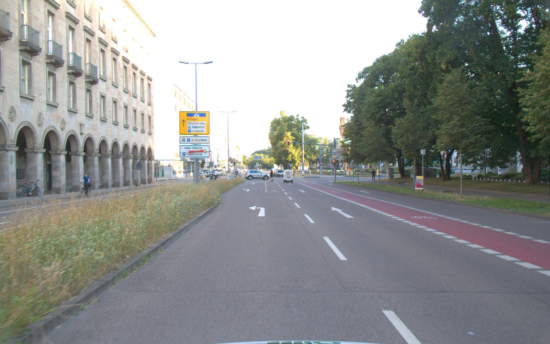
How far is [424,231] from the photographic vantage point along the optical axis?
1195 cm

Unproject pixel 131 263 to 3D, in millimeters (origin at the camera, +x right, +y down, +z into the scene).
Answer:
(-2219, 1336, 6912)

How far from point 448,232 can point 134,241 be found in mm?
7993

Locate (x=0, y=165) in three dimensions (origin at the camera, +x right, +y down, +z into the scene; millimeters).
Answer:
(-20133, -260, 33338)

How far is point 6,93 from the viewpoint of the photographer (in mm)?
28245

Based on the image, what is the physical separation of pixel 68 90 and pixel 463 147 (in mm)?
29924

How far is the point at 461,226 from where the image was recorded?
1309 cm

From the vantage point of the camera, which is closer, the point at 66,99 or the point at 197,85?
the point at 197,85

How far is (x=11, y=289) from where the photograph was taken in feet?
14.1

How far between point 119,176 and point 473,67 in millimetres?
37320

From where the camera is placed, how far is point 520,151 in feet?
107

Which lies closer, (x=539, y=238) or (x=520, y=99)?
(x=539, y=238)

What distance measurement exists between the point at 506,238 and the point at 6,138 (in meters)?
28.6

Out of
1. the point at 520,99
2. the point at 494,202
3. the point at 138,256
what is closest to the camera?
the point at 138,256

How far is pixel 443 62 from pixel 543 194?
927cm

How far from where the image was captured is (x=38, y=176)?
106 ft

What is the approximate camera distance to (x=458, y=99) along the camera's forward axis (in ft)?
84.6

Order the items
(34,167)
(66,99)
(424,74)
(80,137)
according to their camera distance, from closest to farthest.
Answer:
(34,167) → (424,74) → (66,99) → (80,137)

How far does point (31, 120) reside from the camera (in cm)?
3122

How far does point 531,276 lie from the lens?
6.94 metres

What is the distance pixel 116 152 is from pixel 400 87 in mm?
30482

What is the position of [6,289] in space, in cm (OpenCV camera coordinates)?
(-267, 112, 452)

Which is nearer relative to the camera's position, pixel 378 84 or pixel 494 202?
pixel 494 202
